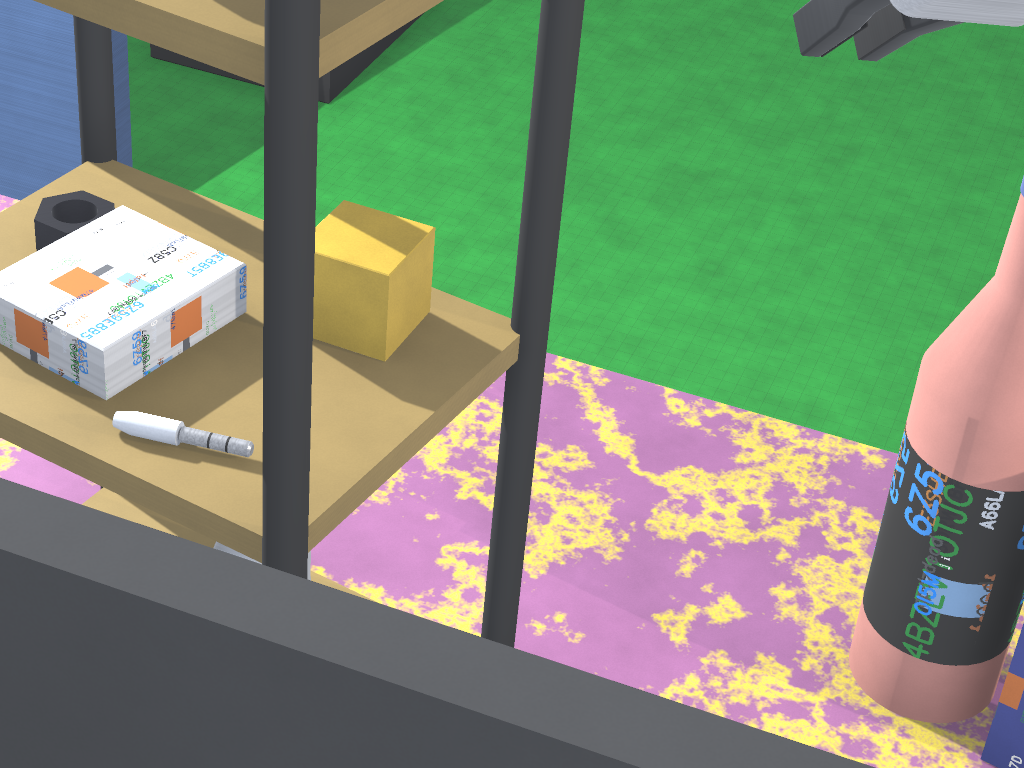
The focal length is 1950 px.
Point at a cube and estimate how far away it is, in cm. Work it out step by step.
Location: (370, 279)
Edges: (366, 355), (376, 210)
Size in pixels = √((376 − 366)² + (355 − 210)²) = 145 px
Actual size ≈ 6.3 cm
Distance from the camera = focal length × actual size / size in pixels = 1950 × 6.3 / 145 = 84.7 cm
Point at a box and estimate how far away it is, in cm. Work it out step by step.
Location: (117, 300)
Edges: (23, 355), (200, 242)
Size in pixels = √((200 − 23)² + (355 − 242)²) = 210 px
Actual size ≈ 9.0 cm
Distance from the camera = focal length × actual size / size in pixels = 1950 × 9.0 / 210 = 83.6 cm
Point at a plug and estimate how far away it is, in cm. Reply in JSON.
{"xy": [177, 433], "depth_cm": 76.1}
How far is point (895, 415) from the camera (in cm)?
259.8
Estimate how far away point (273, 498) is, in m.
0.699
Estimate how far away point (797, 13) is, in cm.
77.2
